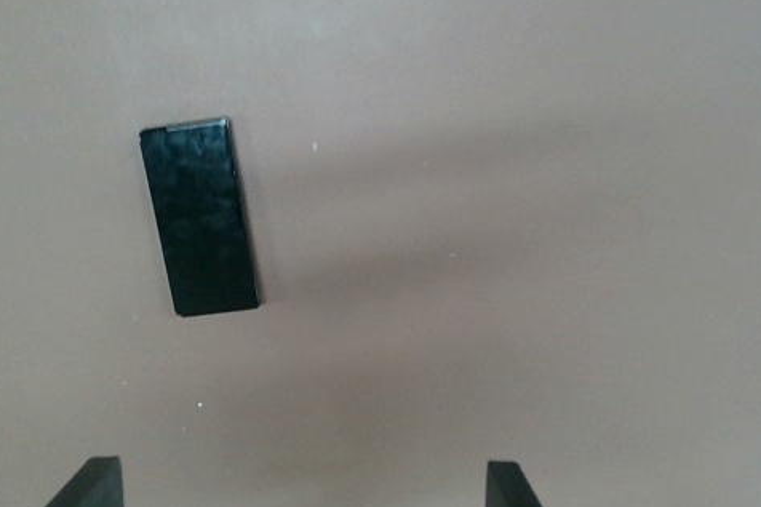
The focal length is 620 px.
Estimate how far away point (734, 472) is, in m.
0.576
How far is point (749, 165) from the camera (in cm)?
50.0
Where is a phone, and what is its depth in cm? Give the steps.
Pixel: (189, 155)
Edge pixels: (183, 124), (217, 313)
Size in pixels = √((217 − 183)² + (313 − 124)²) = 192 px
Physical size ≈ 15.6 cm
Distance from the camera = focal length × physical size ÷ size in pixels = 620 × 15.6 ÷ 192 = 50.4 cm
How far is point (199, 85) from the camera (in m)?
0.477
